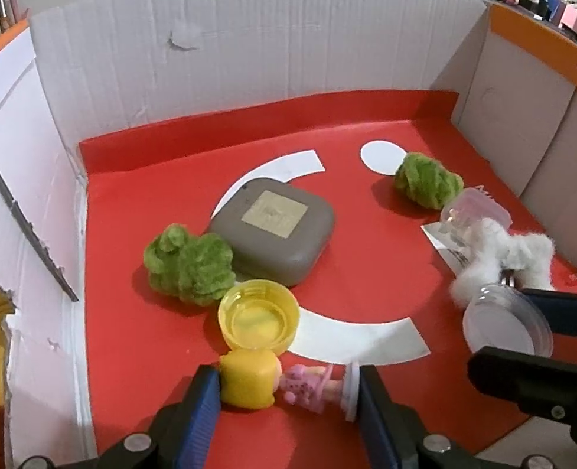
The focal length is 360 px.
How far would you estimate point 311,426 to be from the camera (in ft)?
0.365

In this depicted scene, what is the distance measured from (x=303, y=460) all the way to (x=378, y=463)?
3.6cm

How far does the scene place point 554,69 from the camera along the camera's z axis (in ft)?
0.508

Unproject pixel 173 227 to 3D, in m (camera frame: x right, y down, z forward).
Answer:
(-0.044, -0.003, 0.135)

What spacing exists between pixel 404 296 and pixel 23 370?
0.150 meters

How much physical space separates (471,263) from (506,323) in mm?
34

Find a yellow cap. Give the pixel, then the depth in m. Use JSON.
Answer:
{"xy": [260, 317], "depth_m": 0.133}

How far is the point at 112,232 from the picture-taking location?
0.168 meters

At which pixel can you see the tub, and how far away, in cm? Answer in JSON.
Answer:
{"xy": [504, 328], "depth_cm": 12.3}

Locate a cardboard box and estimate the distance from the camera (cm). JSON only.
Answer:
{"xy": [226, 32], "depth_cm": 16.8}

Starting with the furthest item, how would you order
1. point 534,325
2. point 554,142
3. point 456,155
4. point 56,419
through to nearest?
point 456,155, point 554,142, point 534,325, point 56,419

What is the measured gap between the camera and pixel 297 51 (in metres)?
0.189

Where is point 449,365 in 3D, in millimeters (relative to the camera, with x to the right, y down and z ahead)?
(65, 51, 129)

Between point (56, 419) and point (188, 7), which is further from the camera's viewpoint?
point (188, 7)

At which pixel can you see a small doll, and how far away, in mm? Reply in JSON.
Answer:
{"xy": [247, 381], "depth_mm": 106}

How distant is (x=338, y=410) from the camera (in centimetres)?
11.6

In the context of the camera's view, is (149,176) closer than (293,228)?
No

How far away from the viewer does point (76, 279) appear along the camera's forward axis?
14.7 centimetres

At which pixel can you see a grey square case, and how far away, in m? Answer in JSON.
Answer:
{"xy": [274, 227], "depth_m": 0.150}

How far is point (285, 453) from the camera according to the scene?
0.105 m

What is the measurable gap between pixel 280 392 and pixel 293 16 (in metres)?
0.184

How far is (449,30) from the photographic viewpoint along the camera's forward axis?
195 mm
